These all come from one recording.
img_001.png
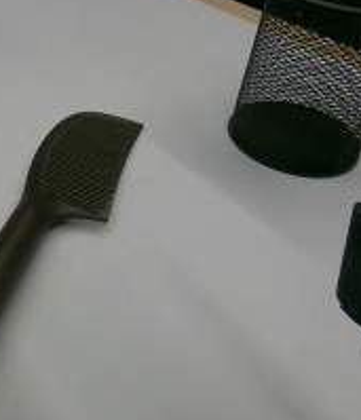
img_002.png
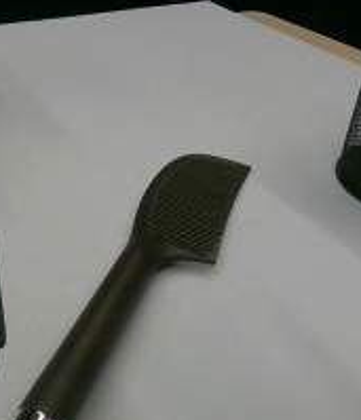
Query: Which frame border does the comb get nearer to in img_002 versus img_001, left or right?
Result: right
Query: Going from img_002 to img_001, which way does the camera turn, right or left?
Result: right
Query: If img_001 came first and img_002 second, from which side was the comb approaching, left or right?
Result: left
